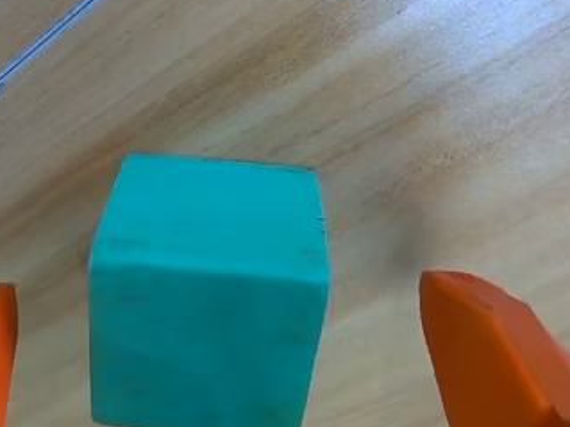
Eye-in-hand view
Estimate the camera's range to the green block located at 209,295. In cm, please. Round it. It's about 12 centimeters away.
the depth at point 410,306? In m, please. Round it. Around 0.17 meters.
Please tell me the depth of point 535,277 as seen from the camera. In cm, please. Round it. Looks like 17 centimeters.
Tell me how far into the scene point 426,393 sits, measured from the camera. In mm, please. Somewhere near 184 millimeters.
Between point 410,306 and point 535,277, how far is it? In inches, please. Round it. Best guess: 1 inch.
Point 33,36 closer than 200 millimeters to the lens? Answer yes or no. yes
